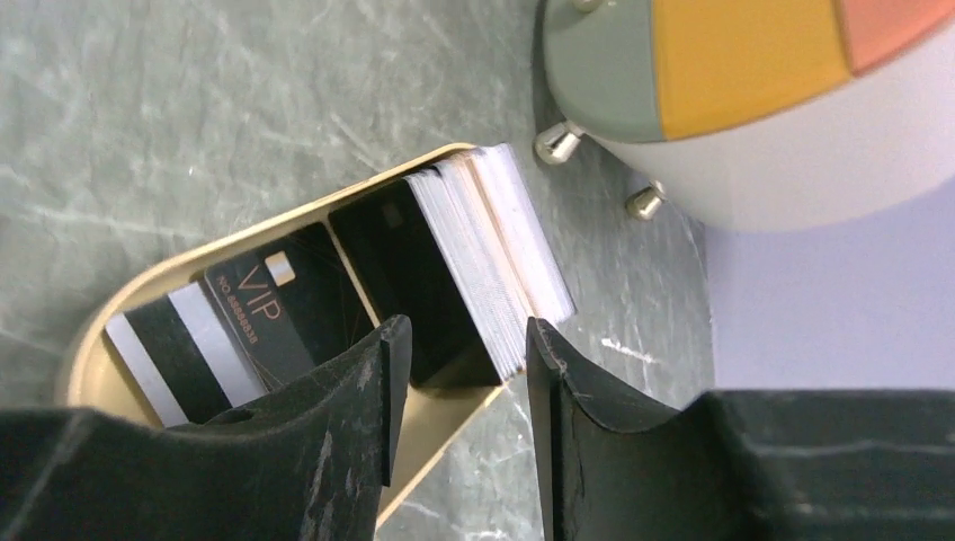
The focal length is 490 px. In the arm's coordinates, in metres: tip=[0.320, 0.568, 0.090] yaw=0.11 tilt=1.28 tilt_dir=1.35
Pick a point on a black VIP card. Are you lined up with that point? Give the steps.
Black VIP card: pixel (279, 287)
Where the gripper would land if lowered vertically: (330, 347)
Gap right in the picture ≈ -0.029 m
Gap up in the picture ≈ 0.018 m
Picture right, in the arm's axes = (cos(yaw), sin(yaw)) = (cos(0.11), sin(0.11)) = (0.994, 0.110)
Picture up, in the arm's axes = (-sin(yaw), cos(yaw)) = (-0.110, 0.994)
Move = gap right × picture right + gap up × picture up = -0.029 × (0.994, 0.110) + 0.018 × (-0.110, 0.994) = (-0.031, 0.015) m
New position = tip + move = (0.320, 0.568) + (-0.031, 0.015) = (0.289, 0.583) m
Distance to move = √((-0.031)² + 0.015²) = 0.034 m
Lined up (within 0.02 m)? 0.034 ≥ 0.02, so no
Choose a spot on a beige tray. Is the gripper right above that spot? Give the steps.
Beige tray: pixel (97, 383)
Where the gripper would land if lowered vertically: (330, 347)
Gap right in the picture ≈ -0.076 m
Gap up in the picture ≈ -0.017 m
Picture right, in the arm's axes = (cos(yaw), sin(yaw)) = (cos(0.11), sin(0.11)) = (0.994, 0.110)
Picture up, in the arm's axes = (-sin(yaw), cos(yaw)) = (-0.110, 0.994)
Move = gap right × picture right + gap up × picture up = -0.076 × (0.994, 0.110) + (-0.017) × (-0.110, 0.994) = (-0.074, -0.025) m
New position = tip + move = (0.320, 0.568) + (-0.074, -0.025) = (0.246, 0.543) m
Distance to move = √((-0.074)² + (-0.025)²) = 0.078 m
Lined up (within 0.02 m)? 0.078 ≥ 0.02, so no
